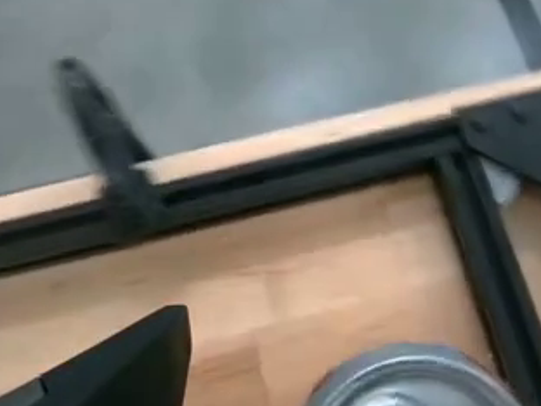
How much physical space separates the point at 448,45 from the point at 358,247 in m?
0.87

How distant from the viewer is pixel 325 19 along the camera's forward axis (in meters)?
1.09

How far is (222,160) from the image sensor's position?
0.944 feet

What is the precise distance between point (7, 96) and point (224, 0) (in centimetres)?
44.5

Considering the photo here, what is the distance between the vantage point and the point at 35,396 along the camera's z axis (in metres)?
0.07

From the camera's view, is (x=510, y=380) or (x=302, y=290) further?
(x=302, y=290)

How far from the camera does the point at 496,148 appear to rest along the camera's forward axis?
0.24 meters

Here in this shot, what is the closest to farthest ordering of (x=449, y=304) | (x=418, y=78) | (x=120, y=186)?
(x=449, y=304), (x=120, y=186), (x=418, y=78)

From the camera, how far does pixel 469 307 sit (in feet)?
0.79

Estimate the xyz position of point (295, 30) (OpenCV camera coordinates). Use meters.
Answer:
(0.052, -0.327, 1.086)

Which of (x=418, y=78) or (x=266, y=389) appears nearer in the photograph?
(x=266, y=389)

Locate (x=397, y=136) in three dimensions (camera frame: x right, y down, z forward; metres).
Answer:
(0.059, -0.031, 0.255)

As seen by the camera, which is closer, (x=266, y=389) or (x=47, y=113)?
(x=266, y=389)

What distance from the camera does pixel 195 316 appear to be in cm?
26.2

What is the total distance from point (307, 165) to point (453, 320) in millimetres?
96

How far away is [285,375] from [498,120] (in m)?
0.15

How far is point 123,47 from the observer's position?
1126mm

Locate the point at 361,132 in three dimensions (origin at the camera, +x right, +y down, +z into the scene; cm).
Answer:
(4.5, -3.4, 27.0)

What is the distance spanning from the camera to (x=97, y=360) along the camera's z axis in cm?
8.1

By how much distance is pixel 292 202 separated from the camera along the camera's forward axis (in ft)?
0.88

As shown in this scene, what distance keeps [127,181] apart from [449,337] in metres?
0.16

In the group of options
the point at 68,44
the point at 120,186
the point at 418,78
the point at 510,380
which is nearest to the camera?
the point at 510,380
